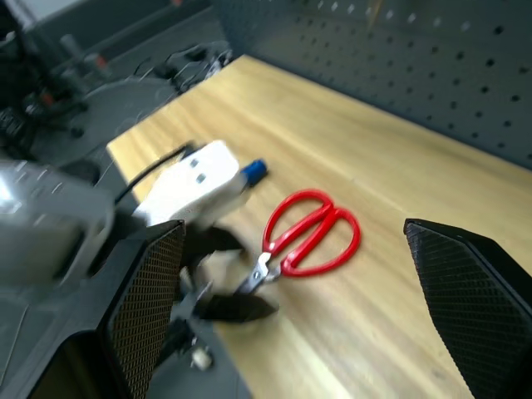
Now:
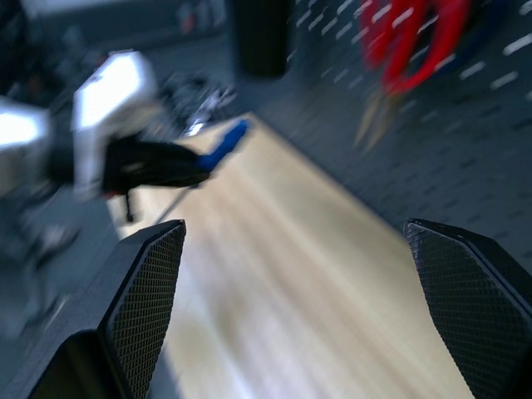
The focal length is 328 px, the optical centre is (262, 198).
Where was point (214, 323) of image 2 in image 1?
[240, 259]
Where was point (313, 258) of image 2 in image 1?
[336, 175]
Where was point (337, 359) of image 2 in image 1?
[378, 269]
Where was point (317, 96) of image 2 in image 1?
[309, 1]
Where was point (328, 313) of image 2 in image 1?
[361, 226]
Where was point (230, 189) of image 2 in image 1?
[237, 130]
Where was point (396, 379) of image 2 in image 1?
hidden
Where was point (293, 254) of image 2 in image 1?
[314, 177]
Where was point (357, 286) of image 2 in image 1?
[389, 193]
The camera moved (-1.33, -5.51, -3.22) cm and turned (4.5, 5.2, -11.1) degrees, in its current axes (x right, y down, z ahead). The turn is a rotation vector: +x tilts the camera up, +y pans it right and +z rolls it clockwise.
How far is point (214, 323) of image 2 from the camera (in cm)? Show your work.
Match in image 1: (240, 259)
Lens distortion: small
Without the rotation = (240, 259) rotated by (-4.5, -5.2, 11.1) degrees = (195, 278)
Disparity in y = 278 - 323 = -45 px
Pixels from centre = 278 - 198 = 80 px
Depth = (focal length * move down - pixels from centre * move ahead) / disparity = (328 * (-5.51) - 80 * (-3.22)) / (-45) = (-1807.28 - (-257.6)) / (-45) = -1549.68 / (-45) = 34.4 cm
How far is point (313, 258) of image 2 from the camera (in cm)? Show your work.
Match in image 1: (336, 175)
Lens distortion: small
Without the rotation = (336, 175) rotated by (-4.5, -5.2, 11.1) degrees = (306, 212)
Disparity in y = 212 - 258 = -46 px
Pixels from centre = 212 - 198 = 14 px
Depth = (focal length * move down - pixels from centre * move ahead) / disparity = (328 * (-5.51) - 14 * (-3.22)) / (-46) = (-1807.28 - (-45.08)) / (-46) = -1762.2 / (-46) = 38.3 cm
